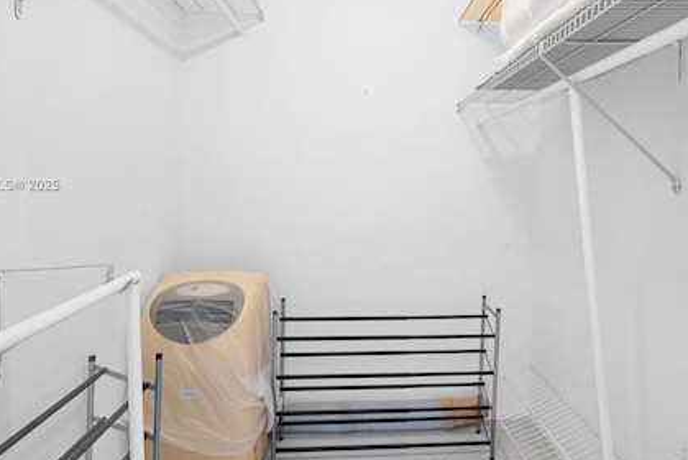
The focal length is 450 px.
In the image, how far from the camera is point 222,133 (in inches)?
87.9

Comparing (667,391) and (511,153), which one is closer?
(667,391)

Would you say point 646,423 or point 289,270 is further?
point 289,270

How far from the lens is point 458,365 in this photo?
7.75 feet

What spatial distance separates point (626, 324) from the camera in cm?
153

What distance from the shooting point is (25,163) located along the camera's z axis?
115 centimetres

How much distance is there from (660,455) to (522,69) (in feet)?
4.25

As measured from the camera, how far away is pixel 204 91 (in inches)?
86.9

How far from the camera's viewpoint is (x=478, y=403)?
7.31 ft

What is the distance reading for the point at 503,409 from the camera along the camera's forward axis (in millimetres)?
2344

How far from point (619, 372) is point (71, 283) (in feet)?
5.91

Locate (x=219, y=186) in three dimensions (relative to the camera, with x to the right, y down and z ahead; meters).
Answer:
(-0.62, -0.23, 2.27)

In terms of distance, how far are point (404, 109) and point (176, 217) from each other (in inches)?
49.0

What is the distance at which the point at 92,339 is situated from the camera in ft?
4.79

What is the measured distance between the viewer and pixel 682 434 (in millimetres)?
1289

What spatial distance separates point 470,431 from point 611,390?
32.3 inches

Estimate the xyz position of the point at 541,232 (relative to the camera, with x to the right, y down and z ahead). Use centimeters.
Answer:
(101, 1, 223)

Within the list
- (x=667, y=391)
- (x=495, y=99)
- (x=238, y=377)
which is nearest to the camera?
(x=667, y=391)

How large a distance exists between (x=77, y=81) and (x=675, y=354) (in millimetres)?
1945

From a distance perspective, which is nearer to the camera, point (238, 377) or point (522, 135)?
point (238, 377)

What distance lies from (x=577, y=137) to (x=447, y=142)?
3.62 ft

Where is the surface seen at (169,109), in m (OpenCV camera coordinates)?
(-0.80, -0.57, 2.08)

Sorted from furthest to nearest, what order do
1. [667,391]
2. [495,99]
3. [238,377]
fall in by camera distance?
[495,99]
[238,377]
[667,391]
